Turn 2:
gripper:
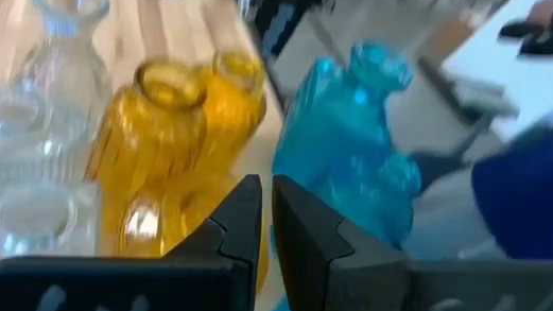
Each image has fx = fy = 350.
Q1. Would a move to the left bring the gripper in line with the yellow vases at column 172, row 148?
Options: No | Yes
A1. Yes

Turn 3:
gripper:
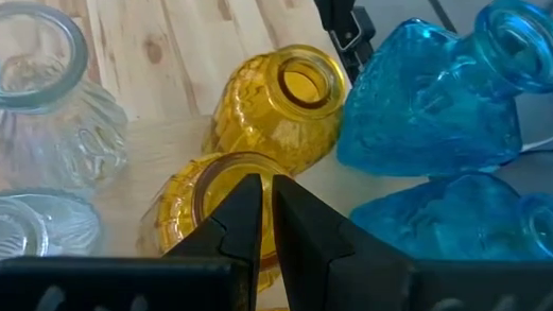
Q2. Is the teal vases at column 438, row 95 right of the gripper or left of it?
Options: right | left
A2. right

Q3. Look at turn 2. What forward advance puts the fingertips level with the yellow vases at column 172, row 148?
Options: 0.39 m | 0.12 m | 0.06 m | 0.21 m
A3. 0.06 m

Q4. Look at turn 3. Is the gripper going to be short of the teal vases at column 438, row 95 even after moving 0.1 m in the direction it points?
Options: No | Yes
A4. No

